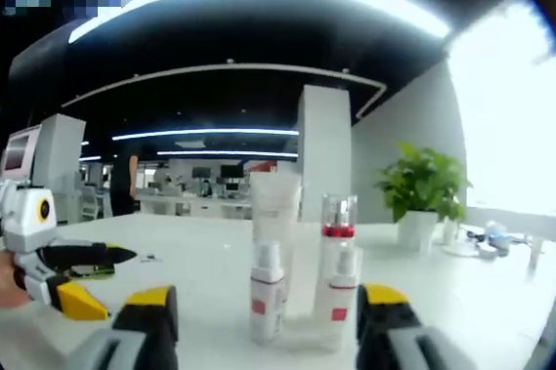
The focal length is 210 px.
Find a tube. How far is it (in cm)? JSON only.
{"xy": [276, 191], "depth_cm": 23.5}
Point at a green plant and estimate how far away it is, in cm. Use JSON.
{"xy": [425, 180], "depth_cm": 47.8}
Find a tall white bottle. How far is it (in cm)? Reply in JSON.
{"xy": [267, 274], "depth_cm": 18.0}
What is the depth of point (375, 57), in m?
1.841
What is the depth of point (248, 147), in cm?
506.0
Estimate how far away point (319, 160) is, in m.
2.832
